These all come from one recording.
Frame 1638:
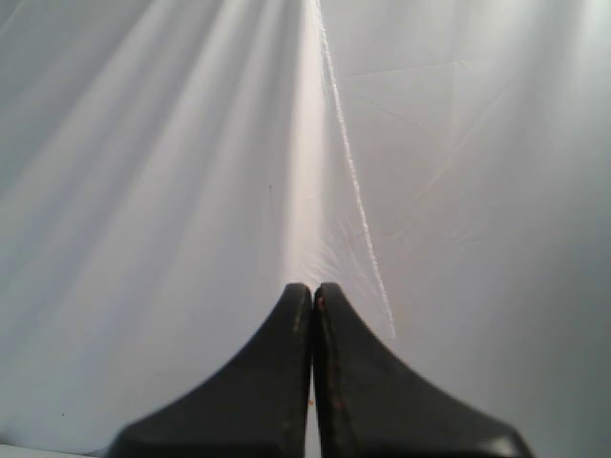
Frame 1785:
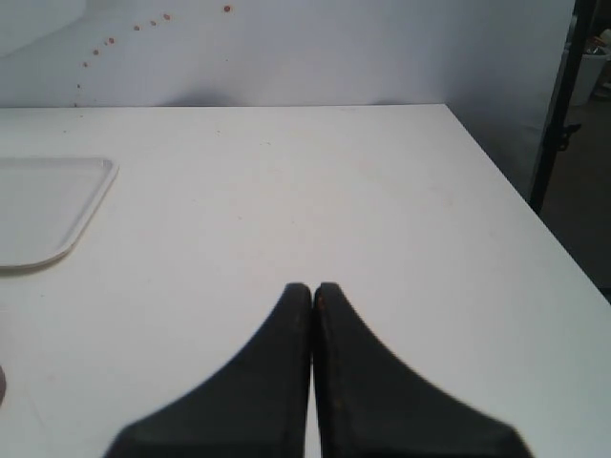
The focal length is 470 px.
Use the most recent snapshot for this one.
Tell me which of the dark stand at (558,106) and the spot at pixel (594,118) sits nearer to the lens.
the dark stand at (558,106)
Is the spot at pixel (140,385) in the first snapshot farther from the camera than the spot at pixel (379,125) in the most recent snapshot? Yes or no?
yes
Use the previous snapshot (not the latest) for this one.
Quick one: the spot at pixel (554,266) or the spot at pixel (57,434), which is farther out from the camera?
the spot at pixel (57,434)
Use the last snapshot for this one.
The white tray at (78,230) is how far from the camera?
42.7 centimetres
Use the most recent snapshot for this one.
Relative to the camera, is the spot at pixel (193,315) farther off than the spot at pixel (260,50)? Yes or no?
no
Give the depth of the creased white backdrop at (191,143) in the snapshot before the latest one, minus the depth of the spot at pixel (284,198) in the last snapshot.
26.9 centimetres
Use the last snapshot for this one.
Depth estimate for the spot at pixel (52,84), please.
68.1 centimetres
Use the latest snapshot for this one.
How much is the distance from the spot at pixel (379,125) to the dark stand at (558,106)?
29.9 centimetres
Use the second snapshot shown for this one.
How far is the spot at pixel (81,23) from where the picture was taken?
63.7 centimetres
